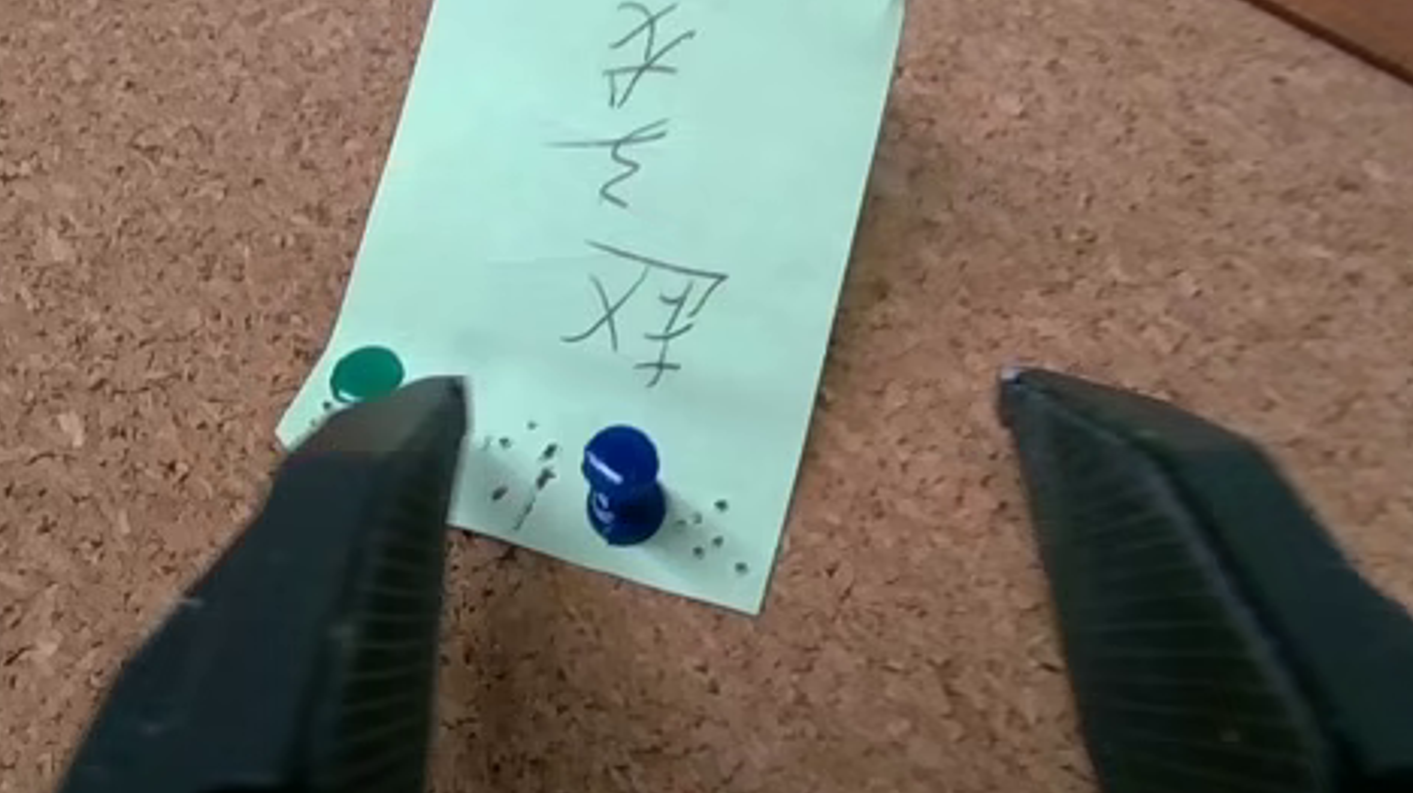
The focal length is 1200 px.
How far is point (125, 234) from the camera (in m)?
0.136
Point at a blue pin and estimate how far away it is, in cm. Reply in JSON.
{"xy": [621, 458], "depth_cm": 10.5}
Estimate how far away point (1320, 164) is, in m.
0.143
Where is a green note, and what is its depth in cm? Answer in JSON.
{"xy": [615, 213], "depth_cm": 12.4}
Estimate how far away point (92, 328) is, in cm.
12.8
